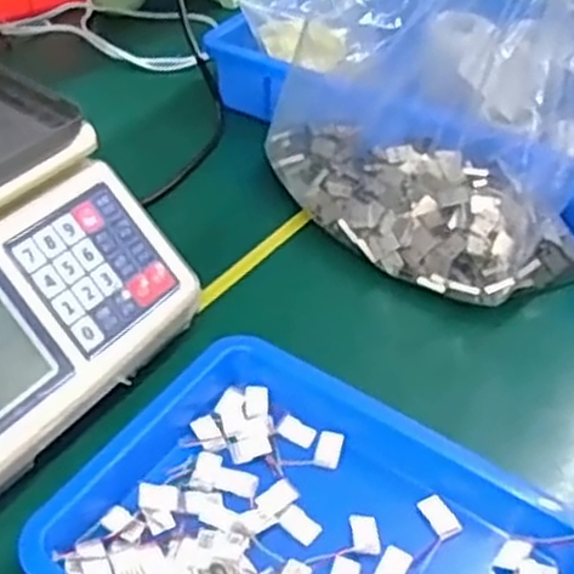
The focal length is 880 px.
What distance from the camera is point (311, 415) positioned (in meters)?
0.473

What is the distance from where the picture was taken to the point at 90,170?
487mm

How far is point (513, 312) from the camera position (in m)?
0.563

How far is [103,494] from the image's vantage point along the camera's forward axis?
42.7 cm

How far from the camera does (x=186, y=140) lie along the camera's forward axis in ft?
2.719

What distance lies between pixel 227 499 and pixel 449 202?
250 millimetres

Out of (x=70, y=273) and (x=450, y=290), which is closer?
(x=70, y=273)

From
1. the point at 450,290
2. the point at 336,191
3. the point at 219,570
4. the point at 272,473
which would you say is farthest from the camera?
the point at 336,191

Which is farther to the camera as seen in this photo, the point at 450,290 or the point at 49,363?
the point at 450,290

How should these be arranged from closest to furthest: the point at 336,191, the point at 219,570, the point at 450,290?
the point at 219,570
the point at 450,290
the point at 336,191

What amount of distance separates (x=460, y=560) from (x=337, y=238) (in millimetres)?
226

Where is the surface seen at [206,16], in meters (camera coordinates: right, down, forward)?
(-0.076, -0.259, 0.816)

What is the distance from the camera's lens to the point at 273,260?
23.47 inches

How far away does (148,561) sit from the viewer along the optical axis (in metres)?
0.400

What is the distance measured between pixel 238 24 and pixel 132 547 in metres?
0.423

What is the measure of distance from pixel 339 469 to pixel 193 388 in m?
0.086

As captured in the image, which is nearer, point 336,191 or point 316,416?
point 316,416

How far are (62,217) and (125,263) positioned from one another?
0.140 ft

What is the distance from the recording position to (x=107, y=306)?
0.461 meters

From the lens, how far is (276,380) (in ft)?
1.570

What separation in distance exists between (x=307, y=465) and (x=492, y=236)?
195mm

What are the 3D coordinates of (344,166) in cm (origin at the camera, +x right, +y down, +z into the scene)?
(4.0, -8.5, 62.0)

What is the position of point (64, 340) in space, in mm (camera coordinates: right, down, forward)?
(-114, 27, 444)
